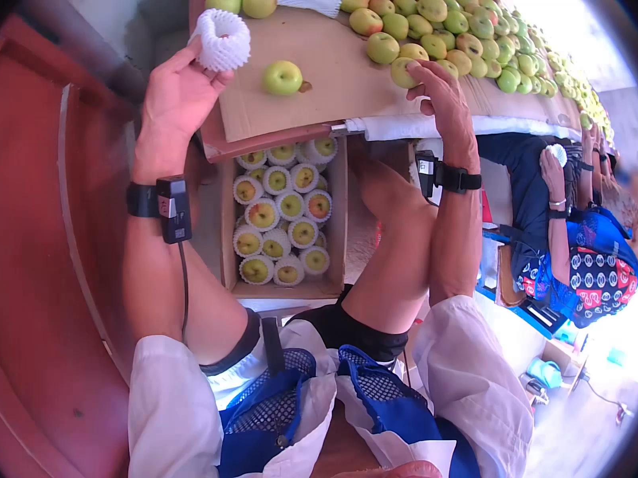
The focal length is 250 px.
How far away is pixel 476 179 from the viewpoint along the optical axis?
28.2cm

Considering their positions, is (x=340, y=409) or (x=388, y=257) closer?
(x=340, y=409)

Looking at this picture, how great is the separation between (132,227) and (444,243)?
0.41 metres

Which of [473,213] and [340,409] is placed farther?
[473,213]

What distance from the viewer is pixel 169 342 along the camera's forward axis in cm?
24.1

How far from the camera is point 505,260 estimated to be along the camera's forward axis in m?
0.66

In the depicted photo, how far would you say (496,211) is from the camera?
71.6 cm

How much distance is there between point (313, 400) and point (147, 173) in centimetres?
30.7

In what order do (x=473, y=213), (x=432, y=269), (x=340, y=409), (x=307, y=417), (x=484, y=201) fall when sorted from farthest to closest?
(x=484, y=201) → (x=432, y=269) → (x=473, y=213) → (x=340, y=409) → (x=307, y=417)

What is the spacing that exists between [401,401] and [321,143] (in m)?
0.53

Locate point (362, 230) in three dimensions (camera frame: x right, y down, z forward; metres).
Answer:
(0.144, -0.028, 0.809)

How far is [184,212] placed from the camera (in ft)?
0.69

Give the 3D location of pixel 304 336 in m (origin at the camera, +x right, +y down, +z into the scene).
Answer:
(-0.026, 0.191, 0.455)

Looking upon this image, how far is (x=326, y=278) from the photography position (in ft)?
2.11

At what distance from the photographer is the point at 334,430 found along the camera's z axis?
23.3cm

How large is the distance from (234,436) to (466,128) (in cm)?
48.3

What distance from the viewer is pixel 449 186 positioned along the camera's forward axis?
1.004 ft

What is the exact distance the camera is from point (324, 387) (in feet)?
0.81

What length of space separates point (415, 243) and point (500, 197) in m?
0.60

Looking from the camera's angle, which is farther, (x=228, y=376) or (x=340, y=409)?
(x=228, y=376)

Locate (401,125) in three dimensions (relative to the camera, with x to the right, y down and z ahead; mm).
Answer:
(139, -189, 362)

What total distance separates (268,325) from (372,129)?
0.42 m

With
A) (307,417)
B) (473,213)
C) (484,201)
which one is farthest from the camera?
(484,201)
